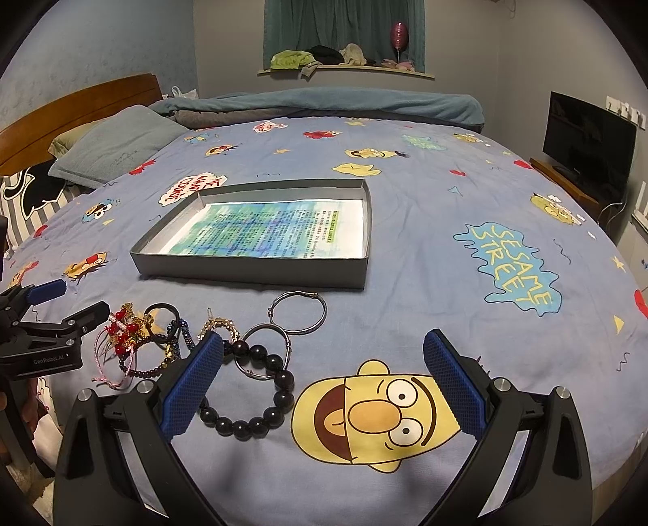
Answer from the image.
**Which one is closer up, the spot at pixel 273,230 or the spot at pixel 520,283?
1. the spot at pixel 520,283 2. the spot at pixel 273,230**
1

**Depth-wise, the spot at pixel 386,98 or the spot at pixel 118,229: which comes first?
1. the spot at pixel 118,229 2. the spot at pixel 386,98**
1

**Estimate the camera's range to the spot at pixel 383,176.
1. 202mm 2. 442mm**
2

